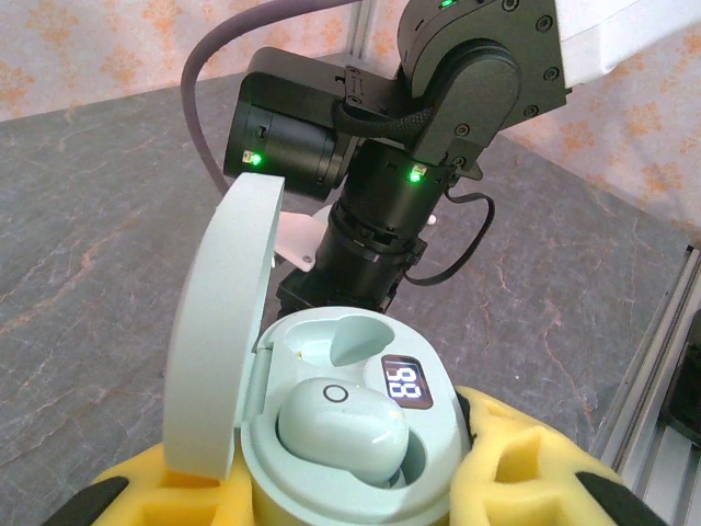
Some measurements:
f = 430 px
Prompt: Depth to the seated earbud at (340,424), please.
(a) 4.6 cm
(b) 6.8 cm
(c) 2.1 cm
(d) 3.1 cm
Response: (b)

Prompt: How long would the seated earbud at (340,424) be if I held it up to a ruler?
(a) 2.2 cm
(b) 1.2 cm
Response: (a)

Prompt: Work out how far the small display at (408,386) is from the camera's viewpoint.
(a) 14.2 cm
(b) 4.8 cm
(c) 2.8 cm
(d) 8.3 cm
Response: (d)

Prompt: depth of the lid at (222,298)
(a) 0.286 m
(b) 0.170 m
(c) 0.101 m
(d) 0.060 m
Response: (d)

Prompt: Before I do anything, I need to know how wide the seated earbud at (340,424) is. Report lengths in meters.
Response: 0.014 m

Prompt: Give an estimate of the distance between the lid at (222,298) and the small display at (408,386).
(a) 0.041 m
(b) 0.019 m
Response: (a)

